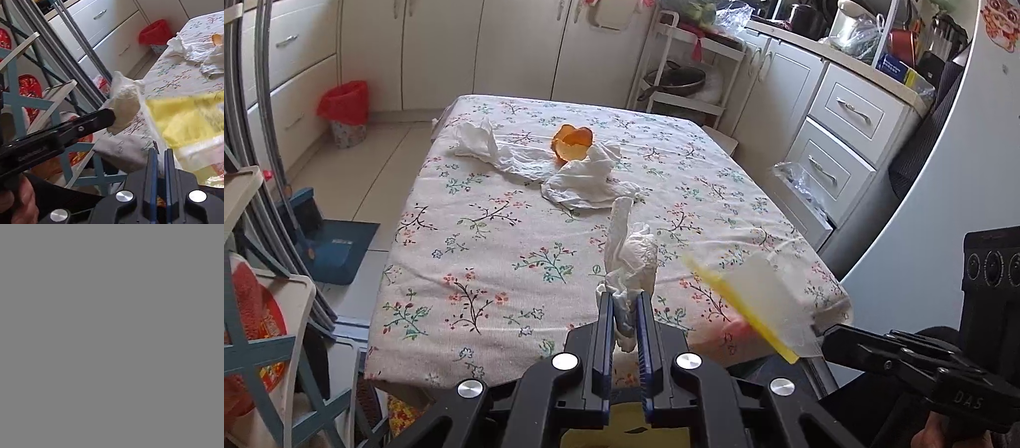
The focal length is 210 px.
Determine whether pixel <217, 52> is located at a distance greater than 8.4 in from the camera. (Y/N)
Y
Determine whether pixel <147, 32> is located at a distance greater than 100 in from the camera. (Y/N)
N
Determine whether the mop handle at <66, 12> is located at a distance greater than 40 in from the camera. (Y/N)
N
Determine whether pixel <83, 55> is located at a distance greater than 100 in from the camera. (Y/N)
N
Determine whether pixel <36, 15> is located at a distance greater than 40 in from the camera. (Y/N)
N
